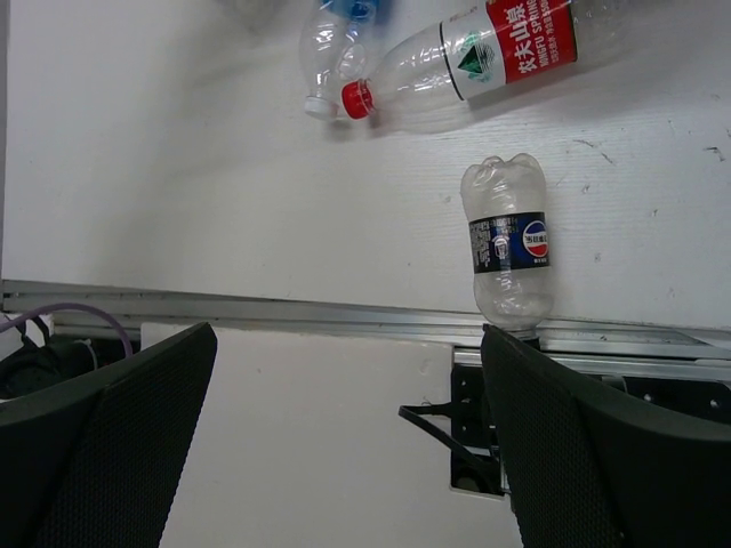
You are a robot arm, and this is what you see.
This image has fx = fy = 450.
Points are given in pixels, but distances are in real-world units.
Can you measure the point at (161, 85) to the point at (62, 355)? Somewhere around 36.8 cm.
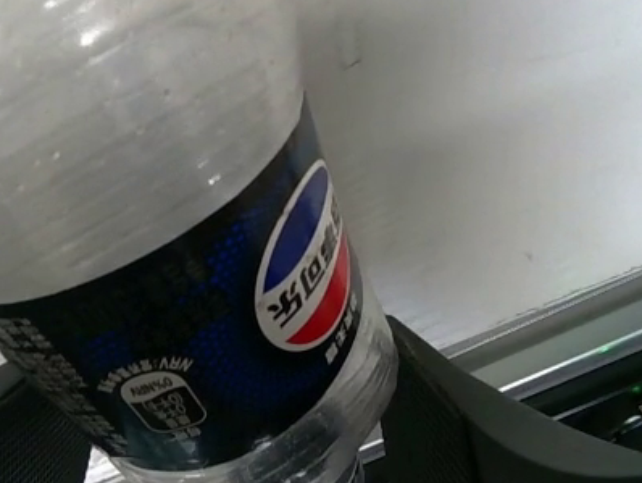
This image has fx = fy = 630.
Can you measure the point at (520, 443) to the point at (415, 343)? Somewhere around 4.6 cm.
